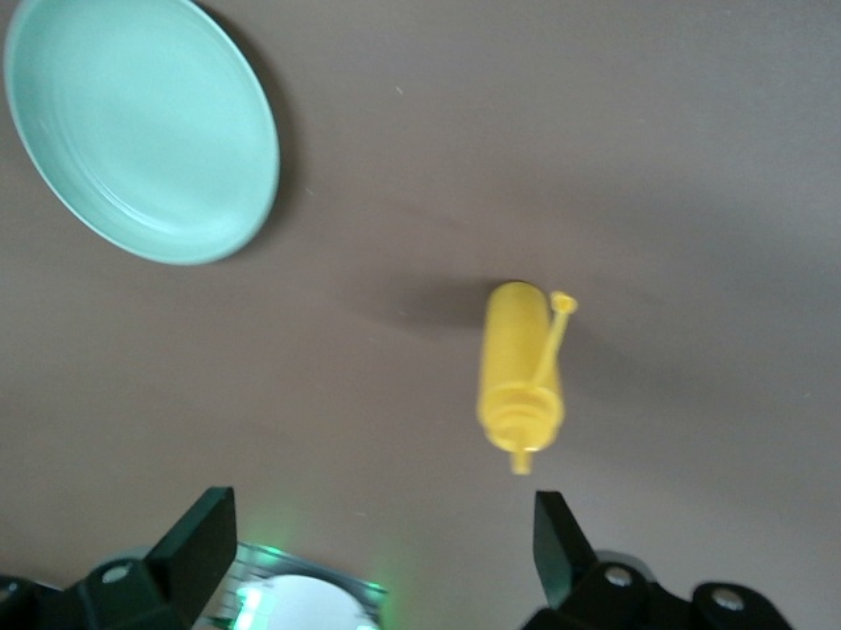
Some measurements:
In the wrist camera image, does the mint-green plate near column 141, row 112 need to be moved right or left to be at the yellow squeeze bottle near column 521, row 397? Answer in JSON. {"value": "right"}
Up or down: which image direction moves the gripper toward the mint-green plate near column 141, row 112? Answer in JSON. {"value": "up"}
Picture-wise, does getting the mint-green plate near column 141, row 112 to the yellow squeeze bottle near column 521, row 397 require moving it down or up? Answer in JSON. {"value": "down"}
